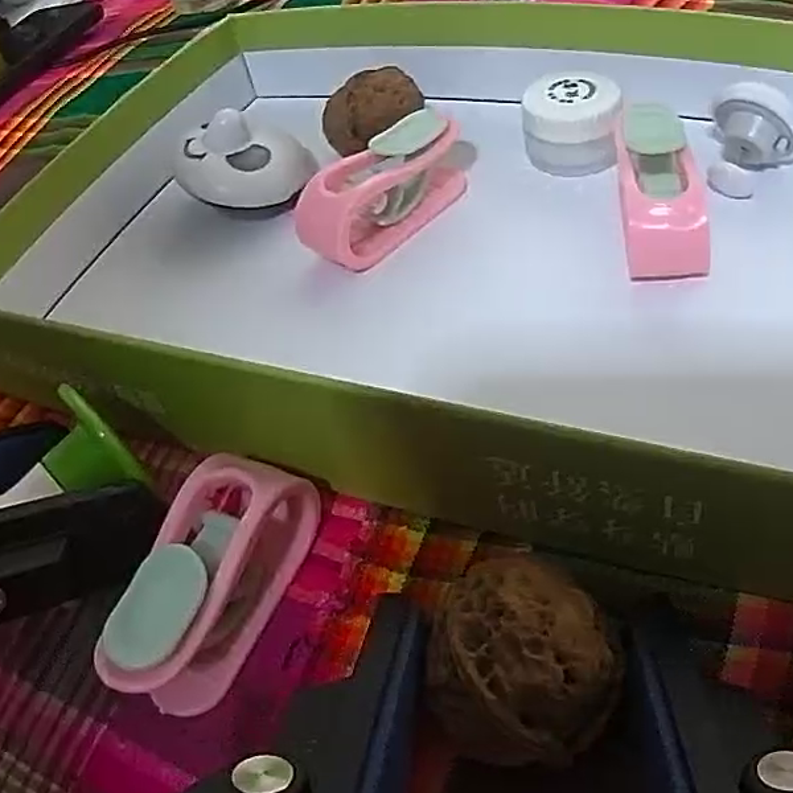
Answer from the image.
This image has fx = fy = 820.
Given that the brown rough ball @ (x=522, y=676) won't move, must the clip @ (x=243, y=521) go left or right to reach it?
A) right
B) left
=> A
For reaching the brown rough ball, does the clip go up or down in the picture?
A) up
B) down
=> B
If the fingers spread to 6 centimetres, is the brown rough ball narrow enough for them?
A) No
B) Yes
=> B
